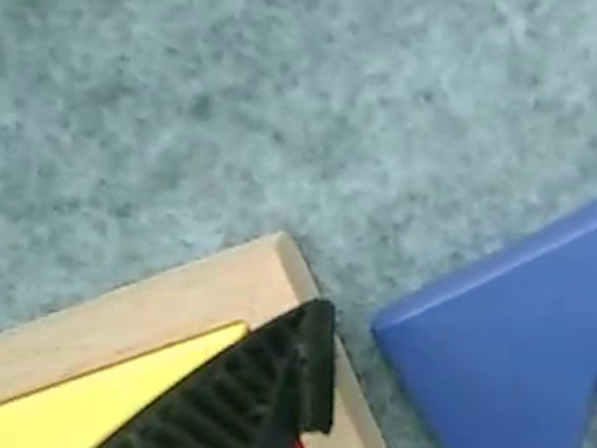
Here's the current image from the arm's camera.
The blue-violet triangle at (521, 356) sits 11 centimeters from the camera.
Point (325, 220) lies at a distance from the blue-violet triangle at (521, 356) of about 4 centimeters.
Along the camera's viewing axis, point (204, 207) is 13 centimeters out.
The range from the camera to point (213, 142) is 13 centimeters.
